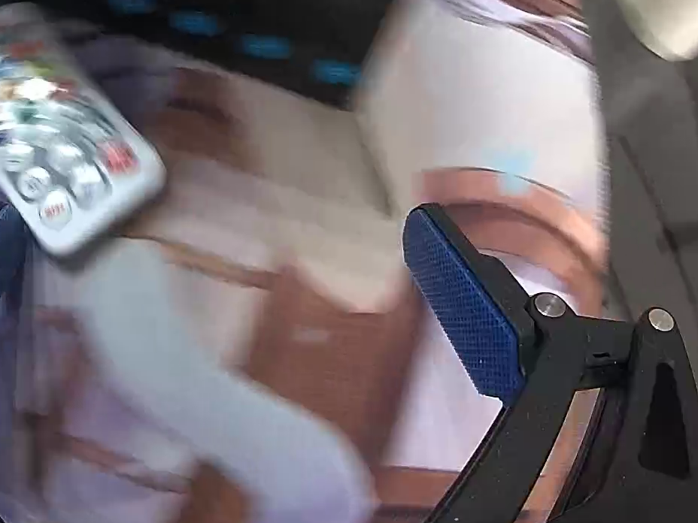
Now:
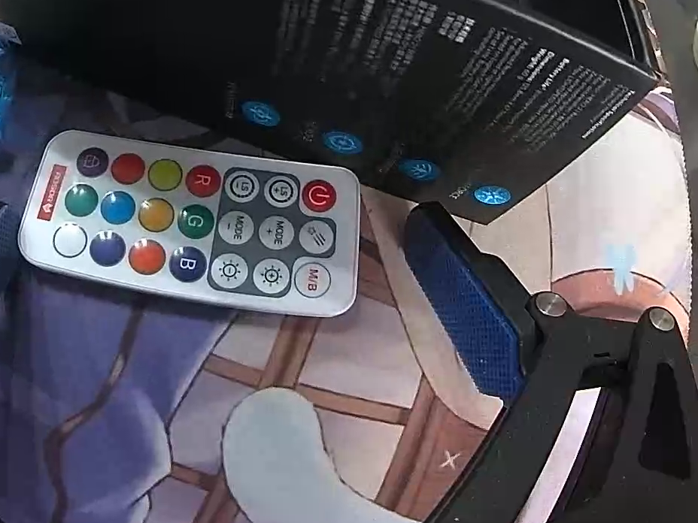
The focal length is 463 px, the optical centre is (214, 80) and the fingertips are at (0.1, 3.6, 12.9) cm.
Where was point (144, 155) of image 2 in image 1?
[55, 50]
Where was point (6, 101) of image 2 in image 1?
out of view
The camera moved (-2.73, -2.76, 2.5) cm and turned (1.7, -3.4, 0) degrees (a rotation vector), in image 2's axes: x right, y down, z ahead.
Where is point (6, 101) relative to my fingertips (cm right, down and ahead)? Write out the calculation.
In image 1: out of view, so can't triangulate
Depth: about 12.8 cm
Right of the camera: about -6.2 cm
Down from the camera: about 0.6 cm
From the fingertips = (right, down, depth) - fingertips = (-6.2, 0.6, 12.8) - (0.1, 3.6, 12.9) = (-6.3, -3.0, -0.1) cm
Between the fingers? no
